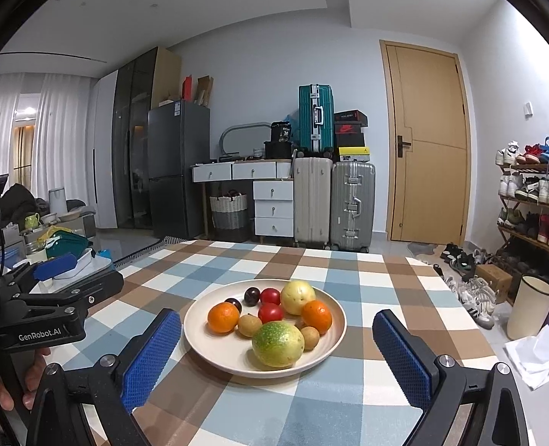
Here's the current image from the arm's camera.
Estimate depth: point [291, 112]. Answer in centimeters. Round it. Number only. 220
Estimate depth: point [271, 287]. Answer in centimeters. Round it. Number only. 35
Estimate depth: point [411, 226]. Answer in centimeters. Round it. Number only. 211
Estimate depth: point [94, 325]. Answer in centimeters. Round it. Number only. 24
Estimate depth: point [263, 300]. Answer in centimeters. Round it. Number only. 31
Estimate depth: point [273, 158]. Answer in centimeters. Round it. Number only. 195
I want to know how far point [411, 226] is from point [273, 158]. Answer in centimeters. Round it. Number only. 152
